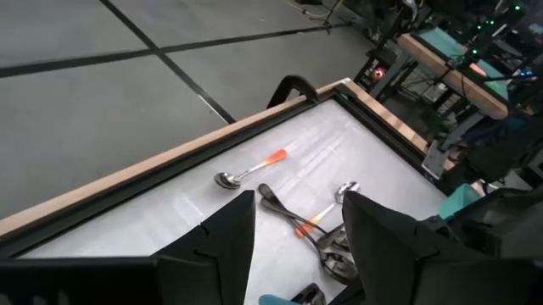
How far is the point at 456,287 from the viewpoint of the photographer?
49mm

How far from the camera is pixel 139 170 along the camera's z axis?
1.131 ft

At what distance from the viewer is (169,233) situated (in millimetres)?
324

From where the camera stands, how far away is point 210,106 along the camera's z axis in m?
1.813

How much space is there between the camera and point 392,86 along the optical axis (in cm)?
264.5

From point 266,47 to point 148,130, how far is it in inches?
64.99

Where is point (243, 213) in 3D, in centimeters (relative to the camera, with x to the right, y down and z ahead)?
(-1.0, 1.8, 8.4)

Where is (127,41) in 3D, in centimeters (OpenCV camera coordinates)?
(-101.5, -78.4, 188.5)

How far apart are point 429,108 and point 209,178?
114.55 inches

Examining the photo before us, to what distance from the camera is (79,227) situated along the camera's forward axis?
0.286 meters

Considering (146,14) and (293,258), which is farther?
(146,14)

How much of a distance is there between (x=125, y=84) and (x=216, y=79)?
24.68 inches

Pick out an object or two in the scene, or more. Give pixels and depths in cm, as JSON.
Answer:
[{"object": "lone orange spoon", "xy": [250, 168], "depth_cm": 44.5}]

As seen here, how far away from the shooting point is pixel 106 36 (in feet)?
6.028

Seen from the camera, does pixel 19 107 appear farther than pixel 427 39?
No

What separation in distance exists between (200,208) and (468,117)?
77.44 inches

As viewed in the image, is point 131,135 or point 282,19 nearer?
point 131,135

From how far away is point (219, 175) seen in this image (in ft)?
1.279
